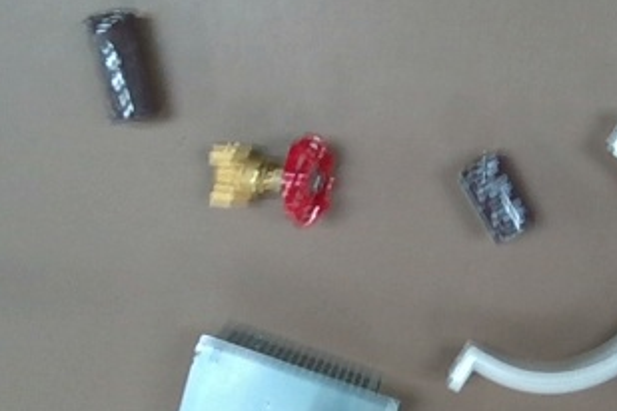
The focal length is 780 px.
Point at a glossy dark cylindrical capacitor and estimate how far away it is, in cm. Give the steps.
Position in the image: (118, 30)
Endpoints: (112, 10), (139, 120)
Span in pixels = sqrt((139 - 112)^2 + (120 - 10)^2) = 113 px
Actual span: about 6.4 cm
Depth = focal length * actual span / span in pixels = 780 * 6.4 / 113 = 44.2 cm
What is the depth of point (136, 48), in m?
0.457
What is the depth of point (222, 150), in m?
0.461
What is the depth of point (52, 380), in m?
0.522
